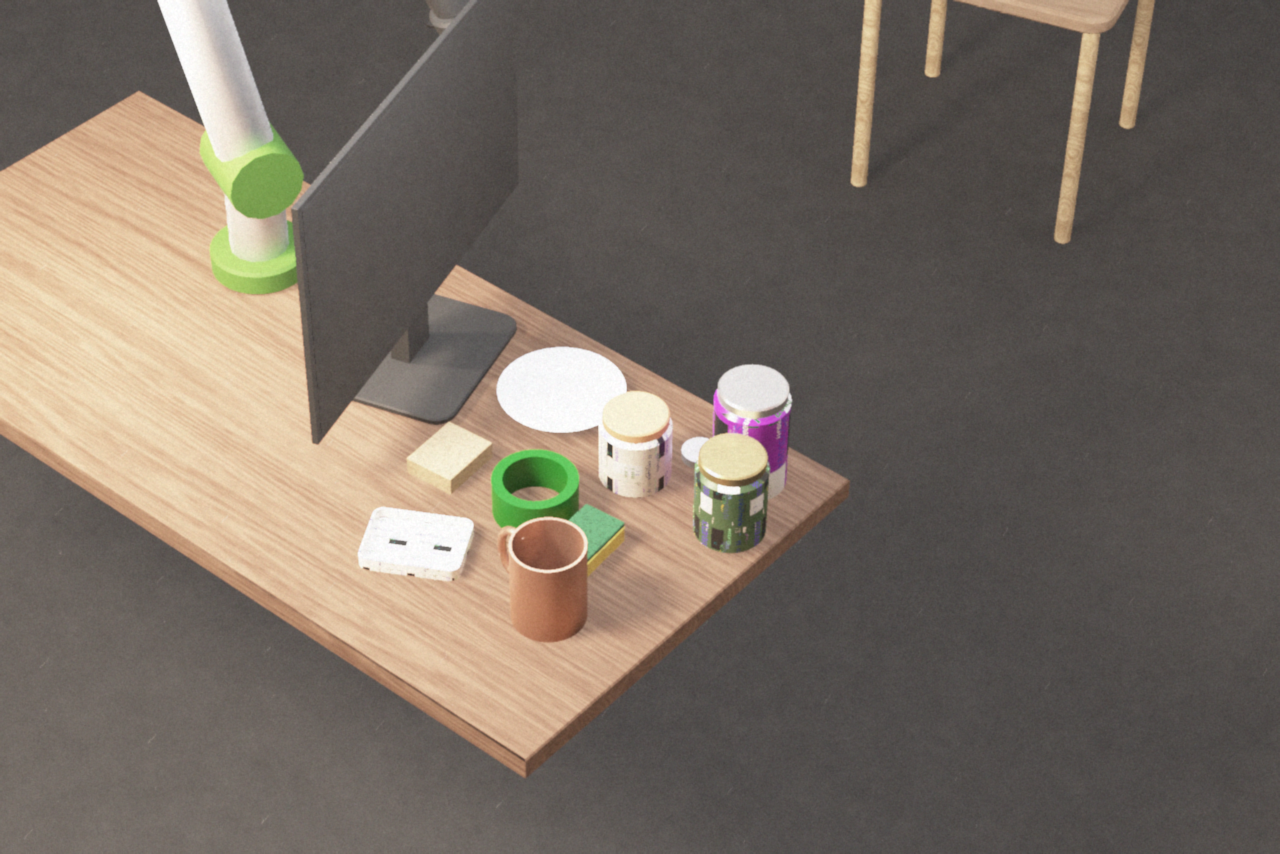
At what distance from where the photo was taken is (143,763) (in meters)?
3.89

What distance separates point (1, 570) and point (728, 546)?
1478mm

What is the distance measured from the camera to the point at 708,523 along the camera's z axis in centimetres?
313.5

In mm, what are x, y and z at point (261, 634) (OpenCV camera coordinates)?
(-559, 306, 4076)

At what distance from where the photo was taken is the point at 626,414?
3.19 meters

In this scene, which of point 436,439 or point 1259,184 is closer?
point 436,439

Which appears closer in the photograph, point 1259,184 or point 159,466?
point 159,466

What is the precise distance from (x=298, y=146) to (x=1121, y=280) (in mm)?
1487

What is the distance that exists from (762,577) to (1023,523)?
42.6 centimetres

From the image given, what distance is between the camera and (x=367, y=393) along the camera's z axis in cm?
334.8

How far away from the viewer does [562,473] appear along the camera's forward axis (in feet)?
10.52

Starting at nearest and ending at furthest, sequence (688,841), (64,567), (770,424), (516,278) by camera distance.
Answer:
(770,424)
(688,841)
(64,567)
(516,278)

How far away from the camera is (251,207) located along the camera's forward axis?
11.203ft

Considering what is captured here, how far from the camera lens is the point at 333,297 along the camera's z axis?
309.5 cm

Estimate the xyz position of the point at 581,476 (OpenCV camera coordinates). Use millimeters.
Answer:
(-69, 58, 3257)

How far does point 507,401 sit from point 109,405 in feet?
1.58

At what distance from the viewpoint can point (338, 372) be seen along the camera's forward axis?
3.17 metres

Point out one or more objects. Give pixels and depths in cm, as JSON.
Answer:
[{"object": "mug", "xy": [546, 578], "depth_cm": 298.8}, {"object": "plate", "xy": [559, 389], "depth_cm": 336.7}]
